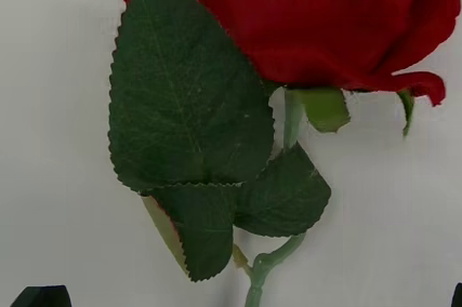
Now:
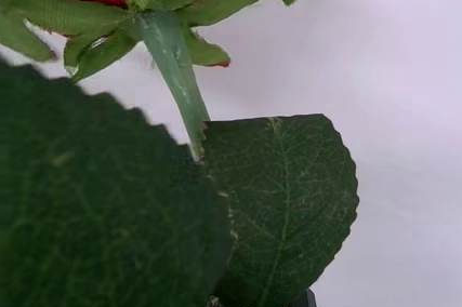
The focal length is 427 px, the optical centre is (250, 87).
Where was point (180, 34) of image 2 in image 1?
moved
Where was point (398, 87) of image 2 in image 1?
out of view
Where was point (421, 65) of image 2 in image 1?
out of view
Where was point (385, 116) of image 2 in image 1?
out of view
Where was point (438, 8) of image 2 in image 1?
out of view
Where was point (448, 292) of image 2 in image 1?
out of view
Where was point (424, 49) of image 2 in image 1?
out of view
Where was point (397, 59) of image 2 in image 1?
out of view
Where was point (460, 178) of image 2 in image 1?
out of view
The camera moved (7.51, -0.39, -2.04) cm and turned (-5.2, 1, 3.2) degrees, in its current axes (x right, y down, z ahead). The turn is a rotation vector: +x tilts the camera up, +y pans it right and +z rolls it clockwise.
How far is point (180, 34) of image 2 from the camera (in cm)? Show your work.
In image 1: it moved, so can't triangulate
Estimated depth ≈ 9.0 cm
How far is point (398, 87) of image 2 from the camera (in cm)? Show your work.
In image 1: out of view, so can't triangulate
Estimated depth ≈ 17.6 cm
